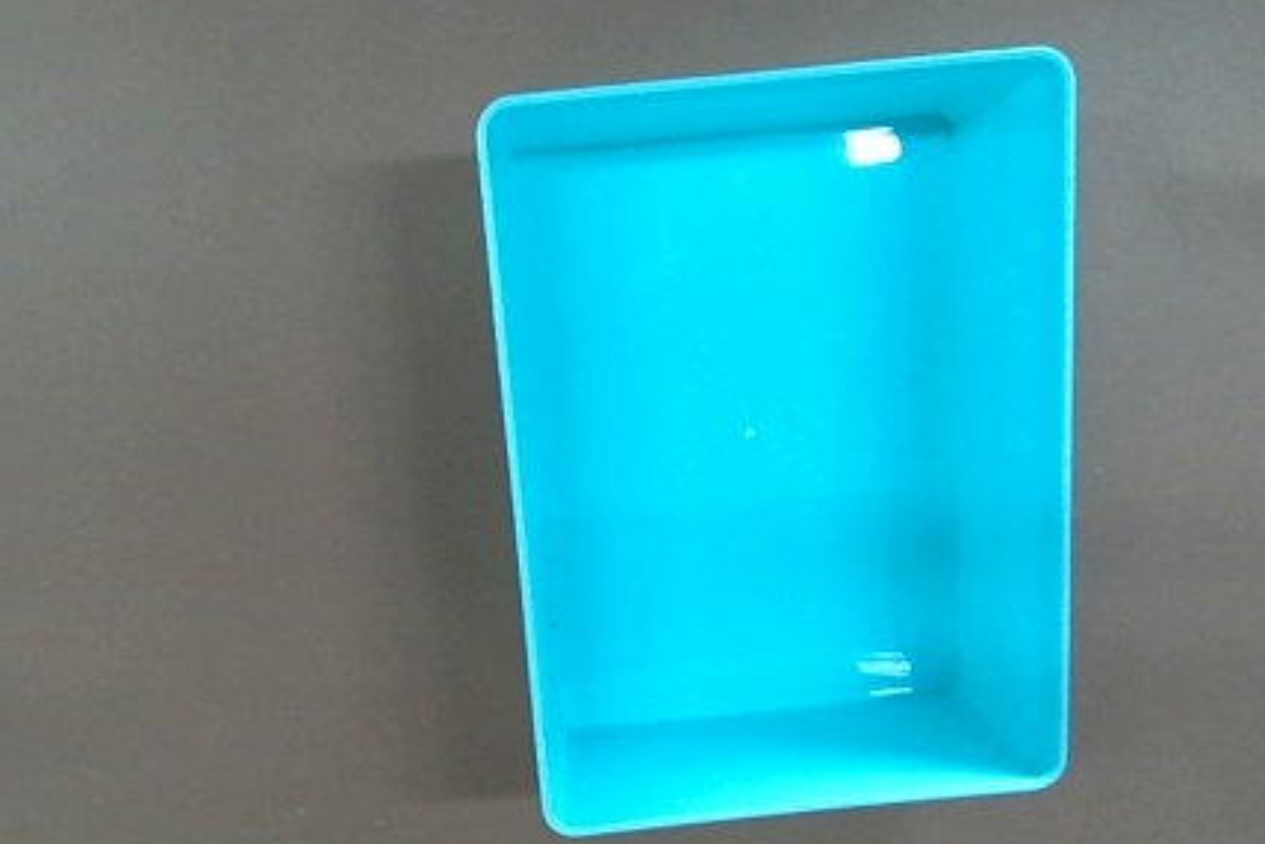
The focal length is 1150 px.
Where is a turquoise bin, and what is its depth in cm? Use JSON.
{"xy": [782, 290], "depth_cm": 56.8}
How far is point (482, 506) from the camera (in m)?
0.59
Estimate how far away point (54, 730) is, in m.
0.61
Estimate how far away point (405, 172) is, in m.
0.55
